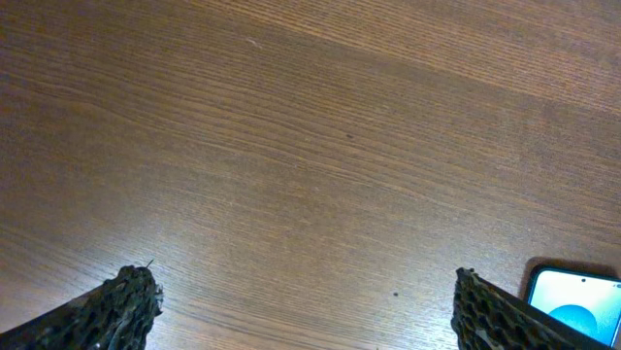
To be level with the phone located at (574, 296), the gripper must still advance 12.4 cm.
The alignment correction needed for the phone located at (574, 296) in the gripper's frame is 22.6 cm to the right and 13.7 cm down.
